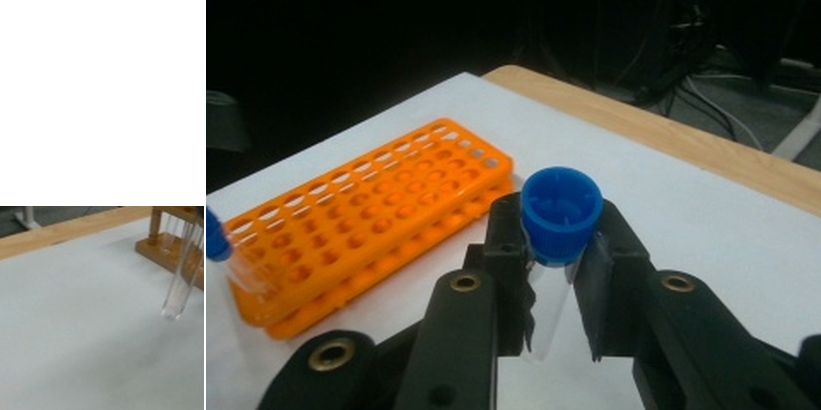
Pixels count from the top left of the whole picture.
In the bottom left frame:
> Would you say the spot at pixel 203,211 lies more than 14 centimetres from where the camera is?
Yes.
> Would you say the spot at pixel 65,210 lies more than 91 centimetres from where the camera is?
Yes.
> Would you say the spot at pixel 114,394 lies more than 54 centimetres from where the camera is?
No.
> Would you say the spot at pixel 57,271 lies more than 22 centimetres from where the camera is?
Yes.
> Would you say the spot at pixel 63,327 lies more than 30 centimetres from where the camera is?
Yes.
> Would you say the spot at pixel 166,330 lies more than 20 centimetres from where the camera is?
Yes.
